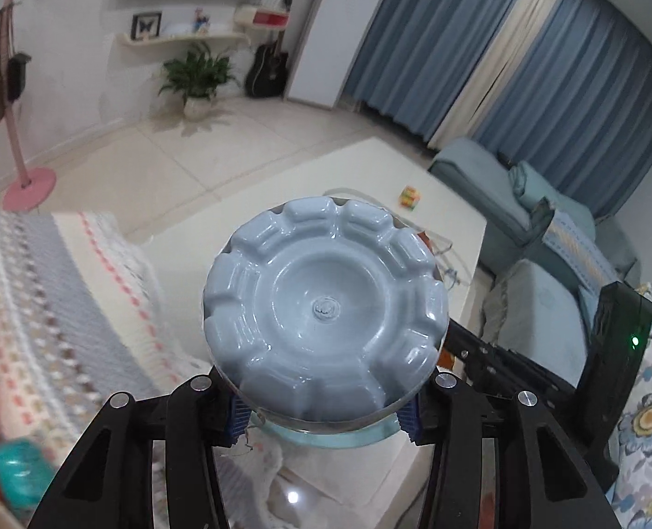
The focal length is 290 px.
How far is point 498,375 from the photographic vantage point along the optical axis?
0.371 ft

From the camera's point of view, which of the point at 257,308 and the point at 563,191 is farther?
the point at 563,191

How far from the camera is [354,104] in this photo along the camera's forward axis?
2.442 meters

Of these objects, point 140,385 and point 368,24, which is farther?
point 368,24

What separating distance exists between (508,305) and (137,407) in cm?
137.3

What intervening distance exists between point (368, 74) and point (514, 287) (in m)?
2.176

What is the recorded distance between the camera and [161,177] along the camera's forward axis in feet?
3.900

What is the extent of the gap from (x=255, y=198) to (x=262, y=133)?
1228mm

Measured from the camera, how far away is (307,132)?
6.319 feet

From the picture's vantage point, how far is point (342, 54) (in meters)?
1.880

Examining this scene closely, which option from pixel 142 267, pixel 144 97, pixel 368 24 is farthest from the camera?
pixel 368 24

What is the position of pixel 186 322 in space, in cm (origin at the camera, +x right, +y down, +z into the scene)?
(-25.2, 10.6, 46.4)

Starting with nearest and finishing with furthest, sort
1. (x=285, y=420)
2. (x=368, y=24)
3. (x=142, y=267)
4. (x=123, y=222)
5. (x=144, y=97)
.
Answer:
(x=285, y=420) < (x=142, y=267) < (x=123, y=222) < (x=144, y=97) < (x=368, y=24)

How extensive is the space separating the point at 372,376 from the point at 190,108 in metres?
1.918

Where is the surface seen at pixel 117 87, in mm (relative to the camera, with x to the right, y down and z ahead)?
(-1215, -1020, 1079)

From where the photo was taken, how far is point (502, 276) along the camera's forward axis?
4.442ft

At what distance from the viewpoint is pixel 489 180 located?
4.617 ft

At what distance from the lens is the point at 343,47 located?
1.829 m

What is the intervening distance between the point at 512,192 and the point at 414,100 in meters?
1.236

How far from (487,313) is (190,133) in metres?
1.958

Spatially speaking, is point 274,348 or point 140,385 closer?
point 274,348

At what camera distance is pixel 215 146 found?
1.466 metres

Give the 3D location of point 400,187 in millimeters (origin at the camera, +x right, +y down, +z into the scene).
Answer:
(284, -292, 1034)
